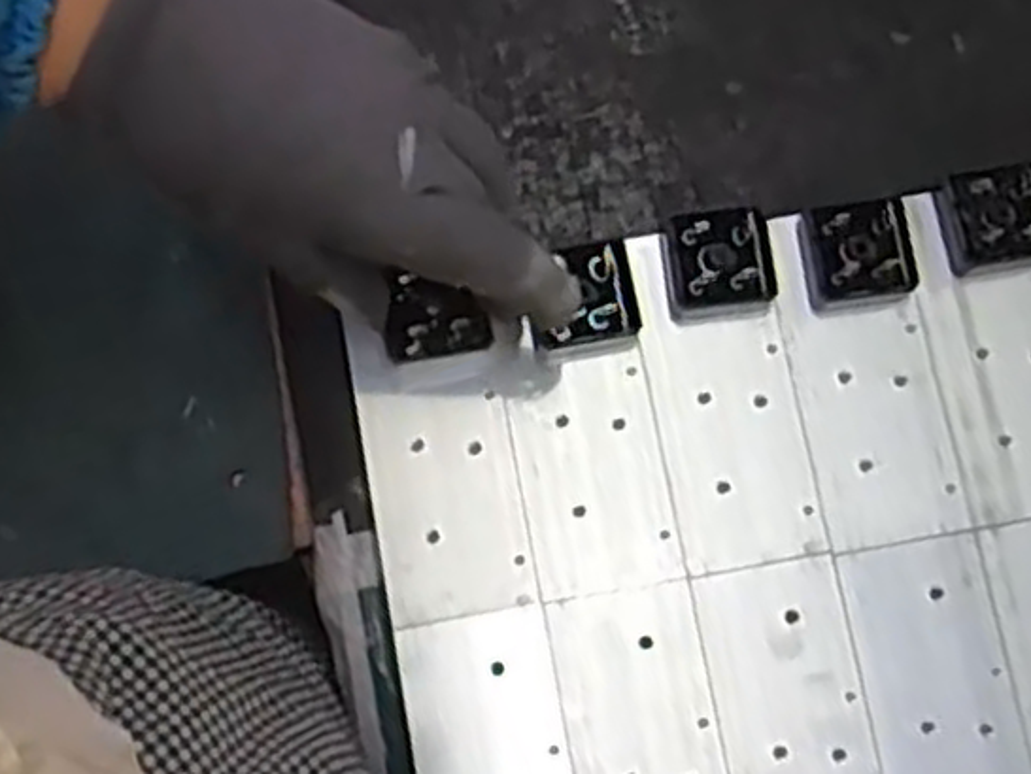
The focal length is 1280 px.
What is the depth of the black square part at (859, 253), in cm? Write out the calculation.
Opposite edges: (803, 257), (910, 241)
Real size: about 3.8 cm
Apparent size = sqrt((910 - 803)^2 + (257 - 241)^2) = 108 px
Distance = focal length * real size / apparent size = 1280 * 3.8 / 108 = 45.0 cm
